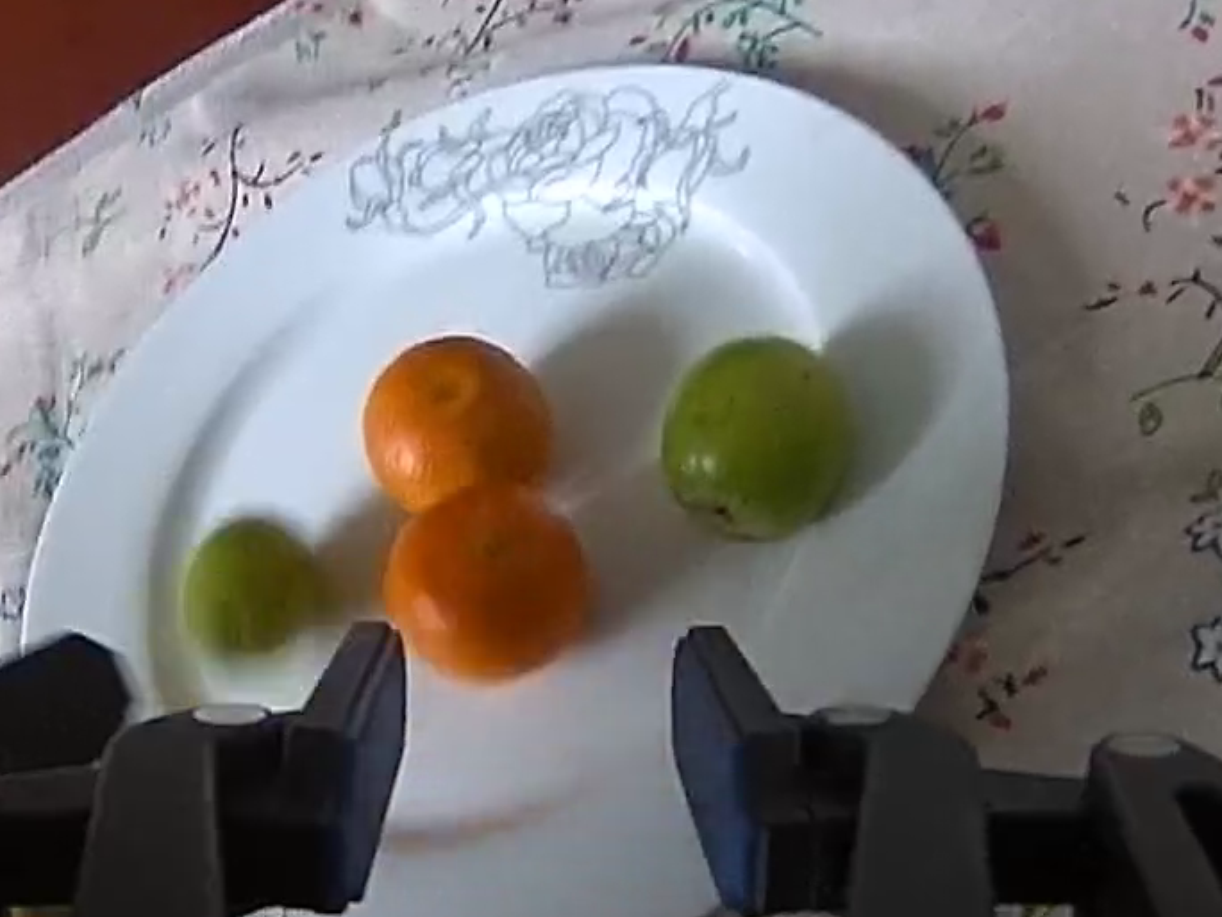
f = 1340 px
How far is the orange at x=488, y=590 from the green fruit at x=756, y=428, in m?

0.049

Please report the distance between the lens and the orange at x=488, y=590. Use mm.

209

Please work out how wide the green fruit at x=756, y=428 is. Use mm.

30

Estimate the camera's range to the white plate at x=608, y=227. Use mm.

277

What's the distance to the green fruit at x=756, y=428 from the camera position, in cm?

19.9

